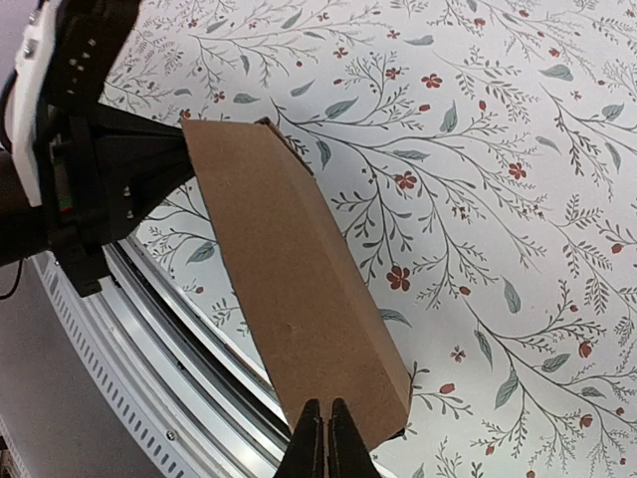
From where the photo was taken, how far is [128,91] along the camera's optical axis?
38.4 cm

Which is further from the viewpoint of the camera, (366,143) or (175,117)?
(175,117)

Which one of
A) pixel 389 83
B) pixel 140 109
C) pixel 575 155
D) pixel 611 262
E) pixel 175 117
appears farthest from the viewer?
pixel 140 109

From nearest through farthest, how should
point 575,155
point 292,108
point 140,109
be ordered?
point 575,155 → point 292,108 → point 140,109

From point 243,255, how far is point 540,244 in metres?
0.20

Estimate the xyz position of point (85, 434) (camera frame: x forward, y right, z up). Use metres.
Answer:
(0.297, -0.286, -0.241)

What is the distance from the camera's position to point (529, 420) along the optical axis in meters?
0.19

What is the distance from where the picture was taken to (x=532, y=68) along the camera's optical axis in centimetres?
23.4

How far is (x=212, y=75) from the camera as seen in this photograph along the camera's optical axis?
33.6cm

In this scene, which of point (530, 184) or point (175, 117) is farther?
point (175, 117)

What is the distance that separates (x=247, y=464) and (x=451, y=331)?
0.20m

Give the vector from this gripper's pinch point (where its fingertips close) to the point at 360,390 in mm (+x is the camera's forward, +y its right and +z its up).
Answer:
(42, 16, -13)

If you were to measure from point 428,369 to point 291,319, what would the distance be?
132mm

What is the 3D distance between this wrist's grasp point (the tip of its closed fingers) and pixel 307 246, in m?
0.08

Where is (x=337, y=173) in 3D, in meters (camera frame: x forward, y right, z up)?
(0.267, 0.014, 0.050)

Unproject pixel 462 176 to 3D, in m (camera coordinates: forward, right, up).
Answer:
(0.237, 0.107, 0.045)

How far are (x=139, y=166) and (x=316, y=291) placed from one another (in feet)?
0.34

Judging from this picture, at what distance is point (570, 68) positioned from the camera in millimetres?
223

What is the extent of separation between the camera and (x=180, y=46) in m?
0.37

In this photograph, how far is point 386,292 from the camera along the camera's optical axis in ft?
0.78

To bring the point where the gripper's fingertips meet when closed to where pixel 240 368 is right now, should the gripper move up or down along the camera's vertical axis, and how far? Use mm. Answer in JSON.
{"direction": "down", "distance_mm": 56}

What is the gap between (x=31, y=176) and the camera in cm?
11.0

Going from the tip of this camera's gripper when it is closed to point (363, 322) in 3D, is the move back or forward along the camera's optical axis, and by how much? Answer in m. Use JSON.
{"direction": "forward", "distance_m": 0.063}

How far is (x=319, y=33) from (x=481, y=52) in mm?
161

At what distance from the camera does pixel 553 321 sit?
0.645ft

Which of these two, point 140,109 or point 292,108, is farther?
point 140,109

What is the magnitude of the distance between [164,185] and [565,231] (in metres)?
0.27
